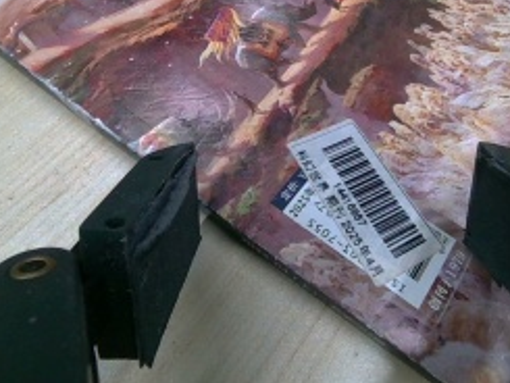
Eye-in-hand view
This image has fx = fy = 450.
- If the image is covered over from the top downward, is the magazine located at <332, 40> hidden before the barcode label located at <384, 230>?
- yes
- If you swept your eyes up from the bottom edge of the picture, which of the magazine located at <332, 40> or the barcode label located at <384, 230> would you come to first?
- the barcode label
